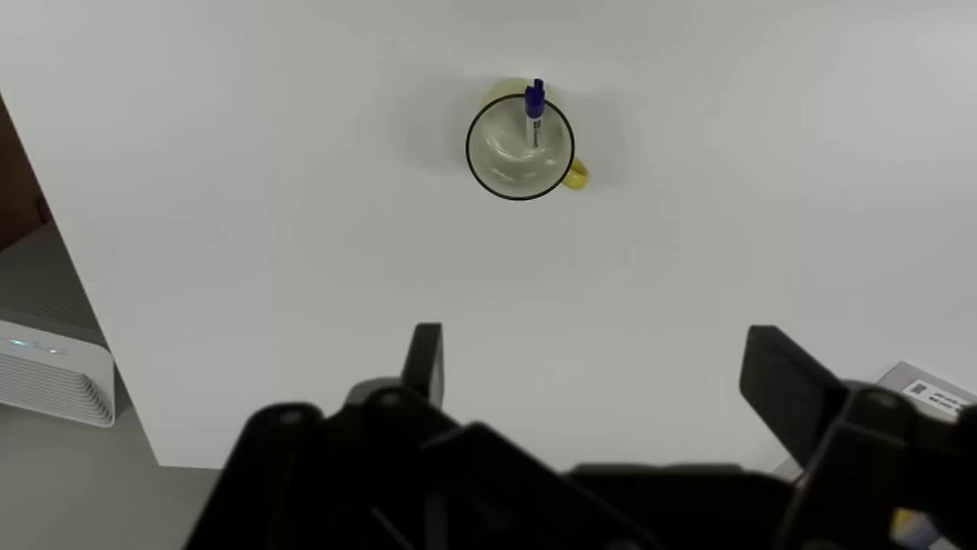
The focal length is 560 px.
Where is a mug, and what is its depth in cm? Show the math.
Pixel: (496, 141)
Opposite edges: (467, 160), (570, 124)
Size in the image = sqrt((570 - 467)^2 + (160 - 124)^2) = 109 px
Real size ≈ 9.9 cm
Depth = focal length * real size / size in the image = 560 * 9.9 / 109 = 50.9 cm
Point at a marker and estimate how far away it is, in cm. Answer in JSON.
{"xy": [535, 107], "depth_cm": 44.6}
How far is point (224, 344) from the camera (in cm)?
73.5
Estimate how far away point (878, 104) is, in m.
0.55
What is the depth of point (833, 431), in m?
0.10
